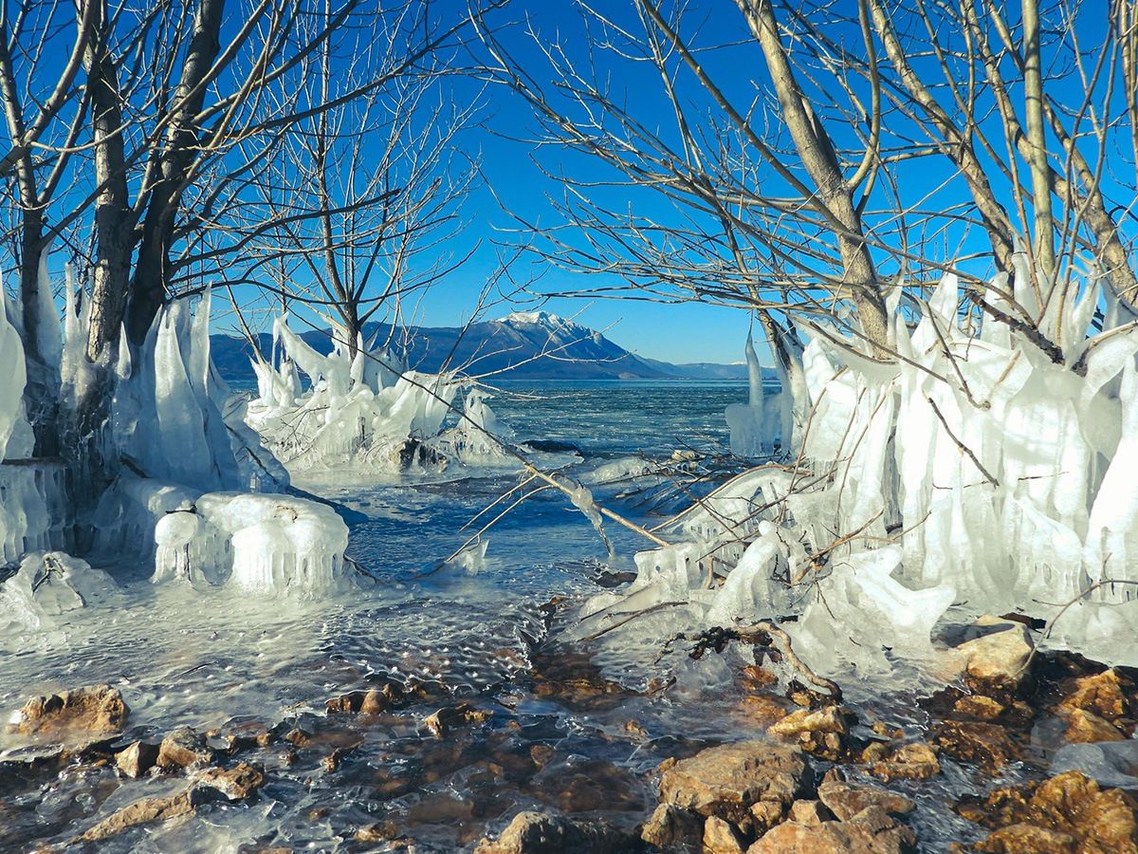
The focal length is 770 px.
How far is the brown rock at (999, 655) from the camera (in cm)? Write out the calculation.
Edge pixels: (954, 648), (1035, 648)
True span ≈ 24.4 cm
Span in pixels = 1035 − 954 = 81 px
Depth = focal length × true span ÷ span in pixels = 770 × 24.4 ÷ 81 = 232.0 cm
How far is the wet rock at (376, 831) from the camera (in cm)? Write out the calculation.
Edge pixels: (353, 835), (399, 829)
True span ≈ 10.0 cm
Span in pixels = √((399 − 353)² + (835 − 829)²) = 46 px
Depth = focal length × true span ÷ span in pixels = 770 × 10.0 ÷ 46 = 167.4 cm
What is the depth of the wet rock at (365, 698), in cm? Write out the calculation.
Edge pixels: (326, 712), (405, 692)
True span ≈ 24.5 cm
Span in pixels = √((405 − 326)² + (712 − 692)²) = 81 px
Depth = focal length × true span ÷ span in pixels = 770 × 24.5 ÷ 81 = 232.9 cm
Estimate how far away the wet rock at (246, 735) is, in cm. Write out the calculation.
Edge pixels: (208, 742), (278, 725)
True span ≈ 19.8 cm
Span in pixels = √((278 − 208)² + (742 − 725)²) = 72 px
Depth = focal length × true span ÷ span in pixels = 770 × 19.8 ÷ 72 = 211.8 cm
